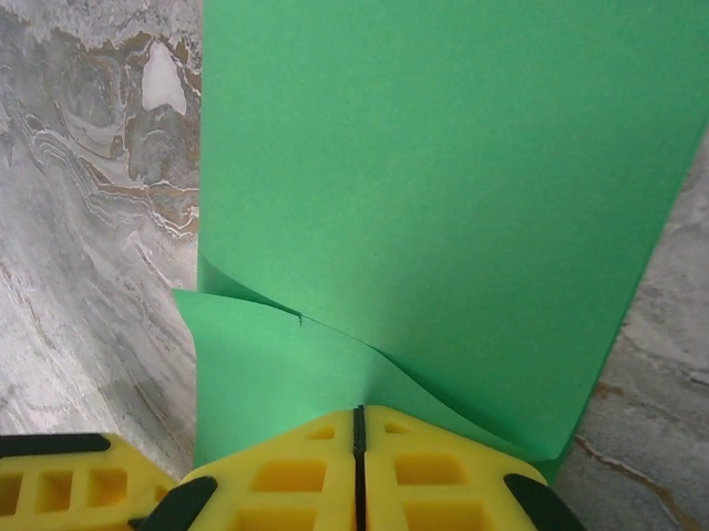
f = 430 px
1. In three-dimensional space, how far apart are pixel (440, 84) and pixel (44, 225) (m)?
0.191 m or so.
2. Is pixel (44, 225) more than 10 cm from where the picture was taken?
yes
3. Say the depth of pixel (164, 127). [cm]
Roughly 12.0 cm from the viewpoint.
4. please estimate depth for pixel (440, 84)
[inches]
2.8 in or so.
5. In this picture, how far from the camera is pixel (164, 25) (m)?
0.111 m, roughly.
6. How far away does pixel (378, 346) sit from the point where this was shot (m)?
0.089 m, roughly.
